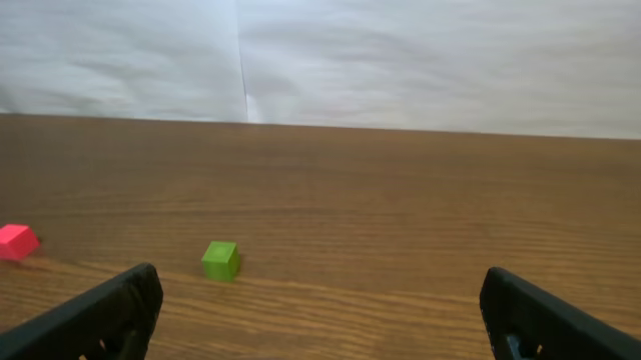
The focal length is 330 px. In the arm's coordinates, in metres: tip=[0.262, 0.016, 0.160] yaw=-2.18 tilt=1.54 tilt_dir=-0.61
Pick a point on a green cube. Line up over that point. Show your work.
Green cube: pixel (221, 261)
Going straight down, the gripper lands: below the image
Error right in the image ≈ -0.095 m
Error up in the image ≈ 0.154 m
Image right, in the arm's axes = (cos(yaw), sin(yaw)) = (cos(-2.18), sin(-2.18)) = (-0.572, -0.820)
Image up, in the arm's axes = (-sin(yaw), cos(yaw)) = (0.820, -0.572)
Move = error right × image right + error up × image up = -0.095 × (-0.572, -0.820) + 0.154 × (0.820, -0.572) = (0.181, -0.010) m
New position = tip + move = (0.262, 0.016) + (0.181, -0.010) = (0.443, 0.006) m
Distance to move = √(0.181² + (-0.010)²) = 0.181 m
Lined up before moving (within 0.02 m)? 0.181 ≥ 0.02, so no
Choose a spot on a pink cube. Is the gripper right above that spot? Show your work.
Pink cube: pixel (16, 241)
Going straight down, the gripper lands: below the image
Error right in the image ≈ -0.324 m
Error up in the image ≈ 0.188 m
Image right, in the arm's axes = (cos(yaw), sin(yaw)) = (cos(-2.18), sin(-2.18)) = (-0.572, -0.820)
Image up, in the arm's axes = (-sin(yaw), cos(yaw)) = (0.820, -0.572)
Move = error right × image right + error up × image up = -0.324 × (-0.572, -0.820) + 0.188 × (0.820, -0.572) = (0.339, 0.158) m
New position = tip + move = (0.262, 0.016) + (0.339, 0.158) = (0.601, 0.174) m
Distance to move = √(0.339² + 0.158²) = 0.374 m
Lined up (within 0.02 m)? 0.374 ≥ 0.02, so no
